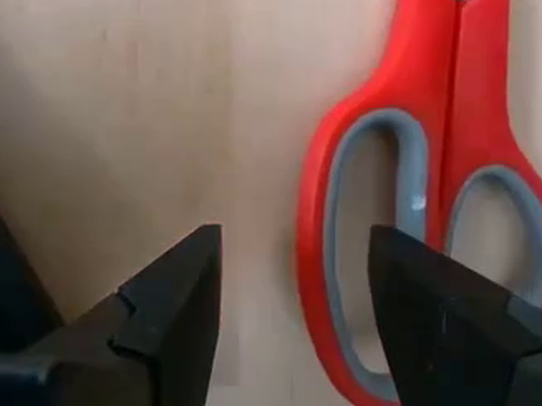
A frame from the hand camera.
Give me the side offset to the scissors at (430, 96), measured from the fingertips. (Unit: mm) Tell me briefly.
I'd say 31 mm right.

how far ahead along the gripper direction is the scissors at (430, 96)
(Unit: mm) Tell me briefly.
28 mm.

wrist cam: the scissors at (430, 96) above or below the jaws' center line, how far
(Unit: mm) Tell me briefly.
Shift 26 mm up to line up.

